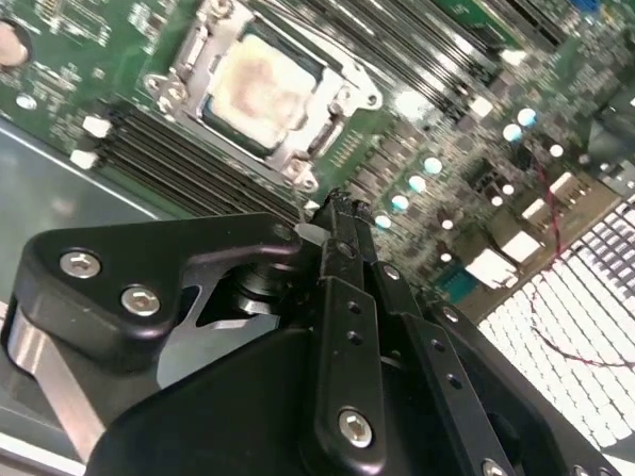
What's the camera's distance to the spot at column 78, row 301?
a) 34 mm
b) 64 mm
b
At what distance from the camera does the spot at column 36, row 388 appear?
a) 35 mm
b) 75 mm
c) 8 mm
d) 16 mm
b
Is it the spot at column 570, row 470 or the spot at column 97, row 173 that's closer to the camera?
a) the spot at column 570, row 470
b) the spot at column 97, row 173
a
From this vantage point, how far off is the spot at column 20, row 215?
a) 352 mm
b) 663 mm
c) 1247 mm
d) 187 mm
d
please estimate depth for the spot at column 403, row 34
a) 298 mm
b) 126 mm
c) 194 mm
c
